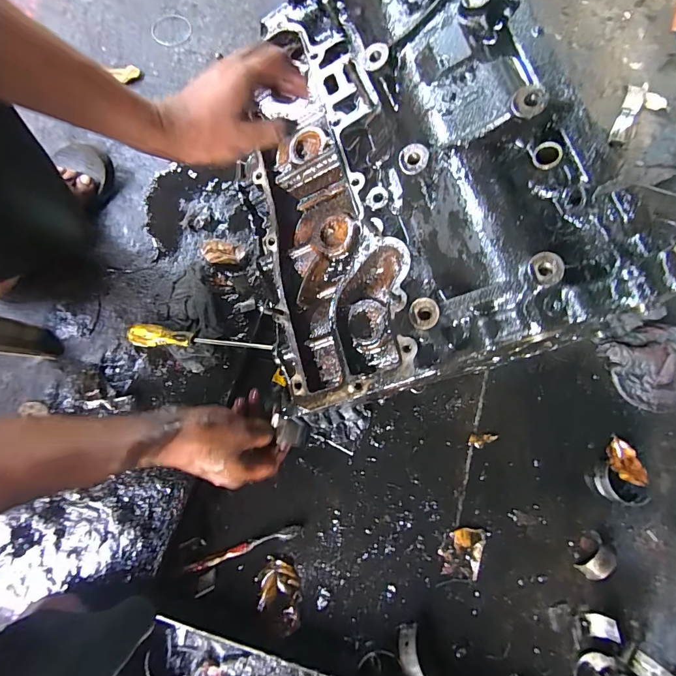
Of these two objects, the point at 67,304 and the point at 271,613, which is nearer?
the point at 271,613

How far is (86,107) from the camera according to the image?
0.277m

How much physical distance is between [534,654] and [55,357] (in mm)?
791

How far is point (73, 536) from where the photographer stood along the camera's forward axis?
0.555m

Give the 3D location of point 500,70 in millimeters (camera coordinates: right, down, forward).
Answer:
(121, -200, 282)

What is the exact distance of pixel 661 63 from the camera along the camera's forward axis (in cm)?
78.8

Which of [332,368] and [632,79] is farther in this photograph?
[632,79]

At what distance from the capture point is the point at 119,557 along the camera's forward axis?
21.71 inches

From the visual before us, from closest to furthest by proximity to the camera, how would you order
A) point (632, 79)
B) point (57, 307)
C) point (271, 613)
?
1. point (271, 613)
2. point (57, 307)
3. point (632, 79)

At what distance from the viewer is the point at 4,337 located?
0.543 metres

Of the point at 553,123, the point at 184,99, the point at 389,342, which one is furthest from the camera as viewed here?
the point at 389,342

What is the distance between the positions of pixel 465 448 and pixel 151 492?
45.5cm

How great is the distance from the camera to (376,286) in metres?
0.400

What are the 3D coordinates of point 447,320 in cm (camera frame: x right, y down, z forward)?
(8.3, -1.4, 29.9)

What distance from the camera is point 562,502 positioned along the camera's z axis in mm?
582

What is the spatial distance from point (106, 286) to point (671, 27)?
1271 millimetres

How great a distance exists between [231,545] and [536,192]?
0.549 metres

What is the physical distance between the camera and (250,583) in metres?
0.541

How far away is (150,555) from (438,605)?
39.4 centimetres

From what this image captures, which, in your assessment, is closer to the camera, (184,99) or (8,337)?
(184,99)

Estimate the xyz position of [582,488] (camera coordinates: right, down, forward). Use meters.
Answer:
(0.359, 0.219, 0.589)

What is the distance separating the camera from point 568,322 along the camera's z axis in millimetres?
244

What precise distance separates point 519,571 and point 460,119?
0.580 metres
